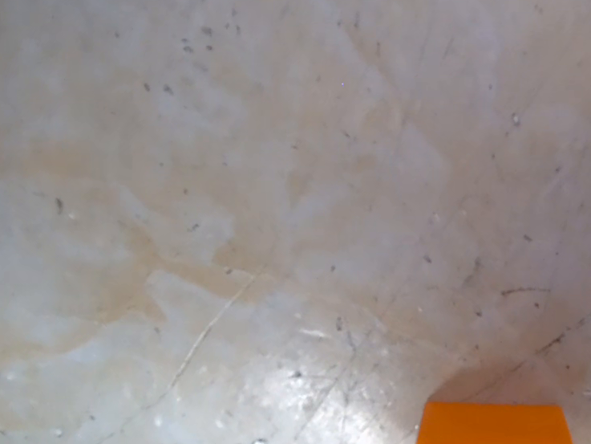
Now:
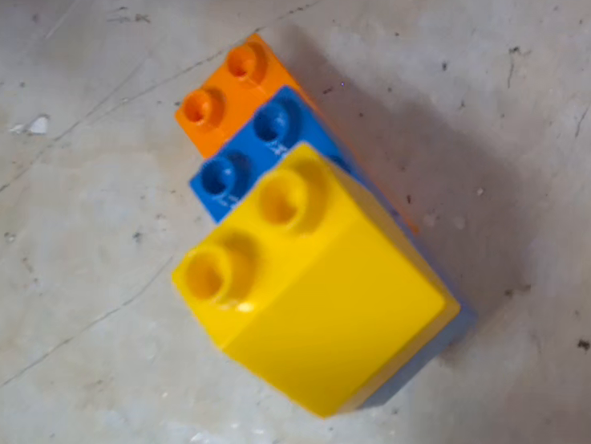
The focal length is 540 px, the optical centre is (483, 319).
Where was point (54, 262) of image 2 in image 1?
out of view
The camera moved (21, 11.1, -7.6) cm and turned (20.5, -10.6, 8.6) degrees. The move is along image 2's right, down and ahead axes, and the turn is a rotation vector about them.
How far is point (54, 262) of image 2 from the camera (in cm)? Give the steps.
In image 1: out of view, so can't triangulate
Depth by eye ≈ 17.5 cm
